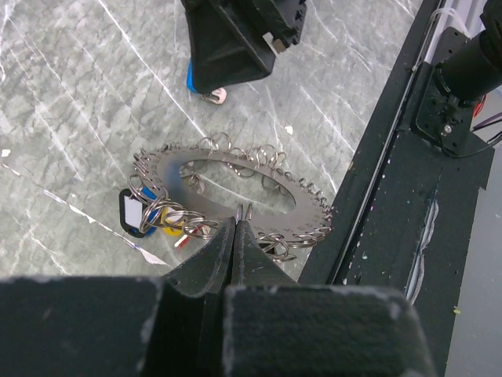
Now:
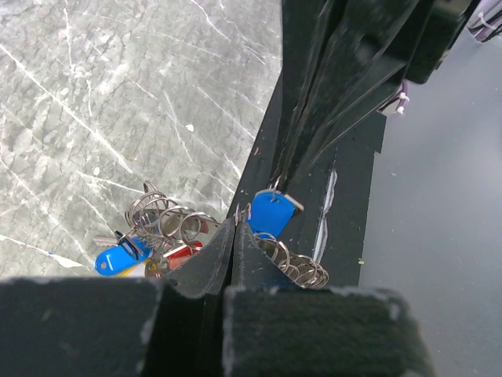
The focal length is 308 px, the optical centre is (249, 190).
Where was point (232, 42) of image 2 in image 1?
[339, 42]
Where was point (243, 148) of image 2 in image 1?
[342, 162]
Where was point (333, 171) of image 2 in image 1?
[434, 203]
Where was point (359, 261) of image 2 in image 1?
[455, 309]
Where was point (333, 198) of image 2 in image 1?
[432, 233]
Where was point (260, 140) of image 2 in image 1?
[356, 155]
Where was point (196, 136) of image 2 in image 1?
[295, 140]
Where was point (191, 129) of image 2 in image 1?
[290, 132]
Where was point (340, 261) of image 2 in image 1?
[433, 305]
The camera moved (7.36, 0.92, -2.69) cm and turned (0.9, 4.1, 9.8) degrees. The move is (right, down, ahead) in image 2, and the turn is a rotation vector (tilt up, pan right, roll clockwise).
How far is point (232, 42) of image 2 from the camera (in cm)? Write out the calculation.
In image 1: (339, 42)
Lens distortion: small
With the camera's turn undone = (339, 42) rotated by (-0.9, -4.1, -9.8) degrees = (290, 39)
Shift in x = 290 - 232 = 58 px
Pixels from centre = 290 - 249 = 41 px
Depth = (focal length * move right - pixels from centre * move ahead) / shift = (308 * 7.36 - 41 * (-2.69)) / 58 = (2266.88 - (-110.29)) / 58 = 2377.17 / 58 = 41.0 cm
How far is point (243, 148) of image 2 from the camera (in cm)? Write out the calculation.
In image 1: (342, 162)
Lens distortion: small
With the camera's turn undone = (342, 162) rotated by (-0.9, -4.1, -9.8) degrees = (313, 154)
Shift in x = 313 - 243 = 70 px
Pixels from centre = 313 - 249 = 64 px
Depth = (focal length * move right - pixels from centre * move ahead) / shift = (308 * 7.36 - 64 * (-2.69)) / 70 = (2266.88 - (-172.16)) / 70 = 2439.04 / 70 = 34.8 cm
